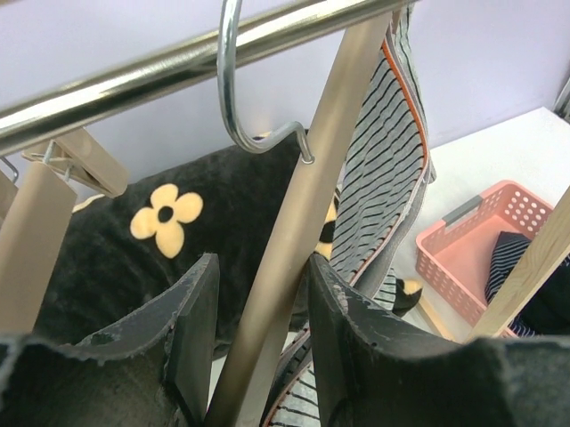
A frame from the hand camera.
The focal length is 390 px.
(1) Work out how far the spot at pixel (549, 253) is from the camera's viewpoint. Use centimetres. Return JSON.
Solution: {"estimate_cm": 31.0}
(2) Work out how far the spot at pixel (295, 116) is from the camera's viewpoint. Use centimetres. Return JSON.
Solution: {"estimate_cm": 67.4}
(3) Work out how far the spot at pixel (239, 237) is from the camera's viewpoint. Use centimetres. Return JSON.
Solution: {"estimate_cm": 51.0}
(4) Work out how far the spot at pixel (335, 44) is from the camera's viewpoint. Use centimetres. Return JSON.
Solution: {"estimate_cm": 60.2}
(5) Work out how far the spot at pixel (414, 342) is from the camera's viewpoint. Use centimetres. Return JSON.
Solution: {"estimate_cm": 6.9}
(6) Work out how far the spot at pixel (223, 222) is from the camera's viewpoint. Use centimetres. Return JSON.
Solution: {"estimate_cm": 51.4}
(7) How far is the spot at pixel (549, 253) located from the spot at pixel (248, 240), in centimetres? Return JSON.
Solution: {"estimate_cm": 32.6}
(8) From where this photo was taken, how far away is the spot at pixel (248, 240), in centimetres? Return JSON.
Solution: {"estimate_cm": 50.9}
